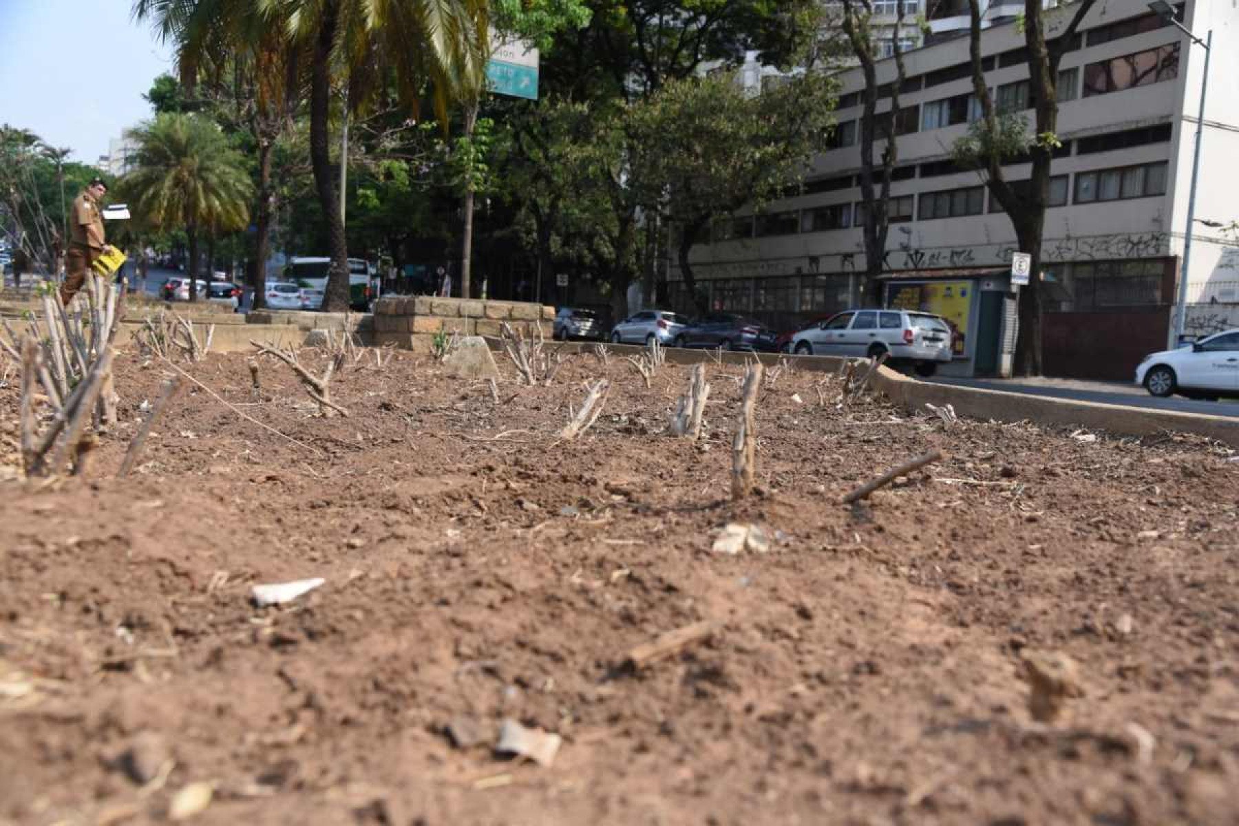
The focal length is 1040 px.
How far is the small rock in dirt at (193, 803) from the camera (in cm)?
210.9
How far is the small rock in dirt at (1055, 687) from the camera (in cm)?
243.2
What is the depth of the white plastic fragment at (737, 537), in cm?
379.1
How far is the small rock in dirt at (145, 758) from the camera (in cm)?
221.7
